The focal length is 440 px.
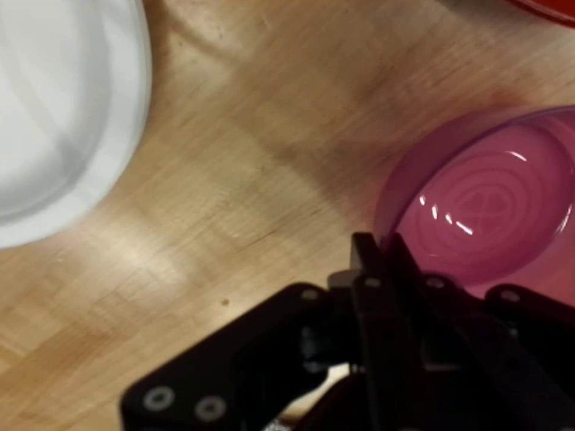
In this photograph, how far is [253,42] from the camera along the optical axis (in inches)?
6.22

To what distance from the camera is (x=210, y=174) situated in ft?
0.60

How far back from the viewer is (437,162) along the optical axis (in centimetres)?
15.1

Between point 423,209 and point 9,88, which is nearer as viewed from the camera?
point 9,88

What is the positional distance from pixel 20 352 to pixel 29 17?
166 millimetres

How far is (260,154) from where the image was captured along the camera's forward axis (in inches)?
7.03

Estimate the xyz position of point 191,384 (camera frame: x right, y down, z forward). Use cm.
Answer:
(-1.9, 3.3, 8.7)

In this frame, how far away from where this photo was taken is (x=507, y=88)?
0.17 metres

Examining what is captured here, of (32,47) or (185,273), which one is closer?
(32,47)

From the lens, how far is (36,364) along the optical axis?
233 mm

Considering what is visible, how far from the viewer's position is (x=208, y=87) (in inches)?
6.51

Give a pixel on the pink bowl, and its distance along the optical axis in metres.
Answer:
[509,209], 0.191 metres

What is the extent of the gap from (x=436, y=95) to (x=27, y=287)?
0.20m

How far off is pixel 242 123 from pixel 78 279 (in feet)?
0.36

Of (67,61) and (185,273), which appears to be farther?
(185,273)

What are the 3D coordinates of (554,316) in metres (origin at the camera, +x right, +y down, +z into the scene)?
(0.067, 0.025, 0.108)

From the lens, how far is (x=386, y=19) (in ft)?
0.51

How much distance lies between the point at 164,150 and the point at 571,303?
0.625 feet
